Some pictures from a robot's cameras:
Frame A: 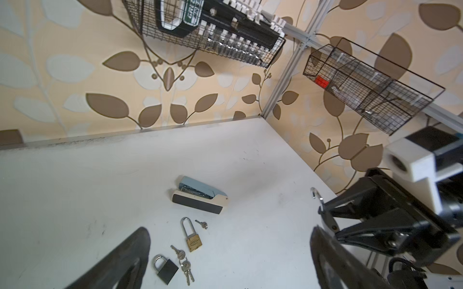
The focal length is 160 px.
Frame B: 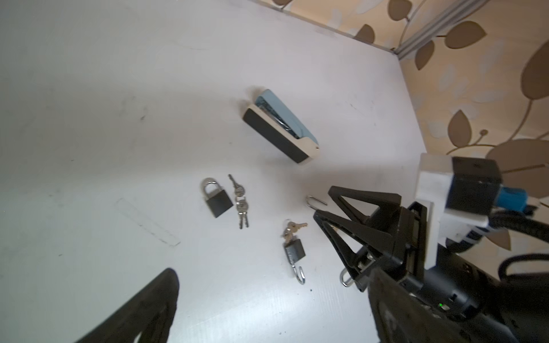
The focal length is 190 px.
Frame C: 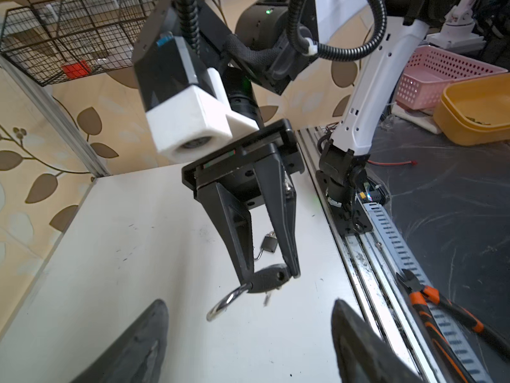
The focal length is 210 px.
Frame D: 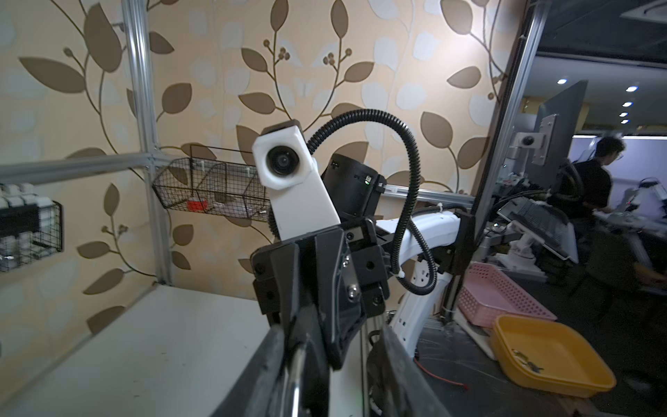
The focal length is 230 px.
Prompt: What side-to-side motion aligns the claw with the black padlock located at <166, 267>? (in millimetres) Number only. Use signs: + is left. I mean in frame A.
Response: +130

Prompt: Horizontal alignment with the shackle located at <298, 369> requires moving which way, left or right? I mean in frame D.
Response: left

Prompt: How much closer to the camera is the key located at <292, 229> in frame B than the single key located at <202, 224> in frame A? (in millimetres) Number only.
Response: 85

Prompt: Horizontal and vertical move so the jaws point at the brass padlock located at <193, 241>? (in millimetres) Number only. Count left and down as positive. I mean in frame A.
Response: +85, +276

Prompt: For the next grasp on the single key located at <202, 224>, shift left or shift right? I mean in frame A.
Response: left

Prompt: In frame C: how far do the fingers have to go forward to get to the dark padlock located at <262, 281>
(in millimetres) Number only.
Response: 39

